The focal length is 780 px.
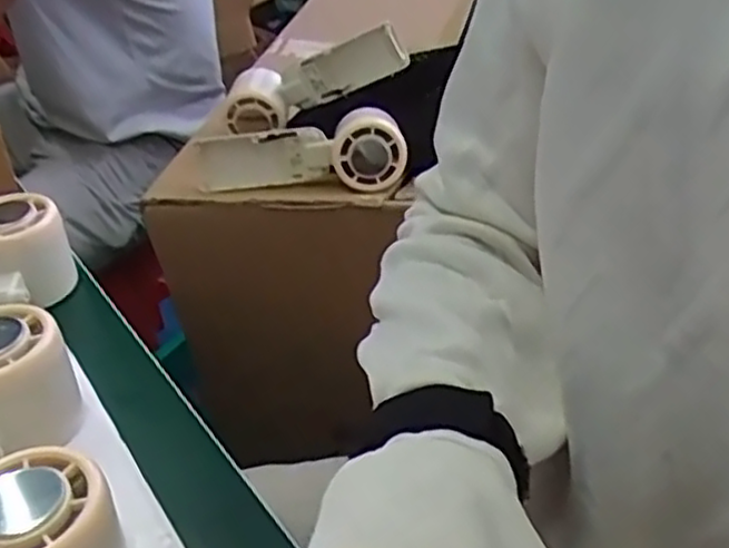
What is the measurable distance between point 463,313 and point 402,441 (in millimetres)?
81

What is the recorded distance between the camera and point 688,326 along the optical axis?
0.267 m

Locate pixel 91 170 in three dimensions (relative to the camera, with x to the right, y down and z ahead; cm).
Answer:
(-33.2, -12.5, 94.0)

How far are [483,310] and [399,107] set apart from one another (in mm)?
419

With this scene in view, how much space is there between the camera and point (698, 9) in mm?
223

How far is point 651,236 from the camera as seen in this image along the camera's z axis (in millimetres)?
259

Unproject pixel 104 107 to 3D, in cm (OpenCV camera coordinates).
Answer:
(-33.3, -21.3, 98.8)

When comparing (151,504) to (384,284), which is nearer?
(151,504)

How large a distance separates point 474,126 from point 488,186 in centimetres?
2.8

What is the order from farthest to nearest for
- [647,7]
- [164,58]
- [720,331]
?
[164,58] → [720,331] → [647,7]

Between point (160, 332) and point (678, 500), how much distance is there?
1.322m

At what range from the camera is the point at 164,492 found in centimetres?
34.6

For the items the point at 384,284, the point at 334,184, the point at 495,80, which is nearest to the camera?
the point at 495,80

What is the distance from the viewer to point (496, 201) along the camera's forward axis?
1.161 feet

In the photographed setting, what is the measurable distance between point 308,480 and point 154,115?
579 mm

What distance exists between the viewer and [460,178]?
1.177 ft

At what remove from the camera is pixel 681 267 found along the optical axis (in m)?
0.257

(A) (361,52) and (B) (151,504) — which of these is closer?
(B) (151,504)

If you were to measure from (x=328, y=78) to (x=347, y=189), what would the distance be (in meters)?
0.122

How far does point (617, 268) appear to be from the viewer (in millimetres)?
269

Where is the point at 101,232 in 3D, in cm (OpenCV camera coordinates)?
(-31.9, -5.1, 94.0)

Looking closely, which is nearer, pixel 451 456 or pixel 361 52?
pixel 451 456

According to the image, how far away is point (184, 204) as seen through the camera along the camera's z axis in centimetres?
61.6
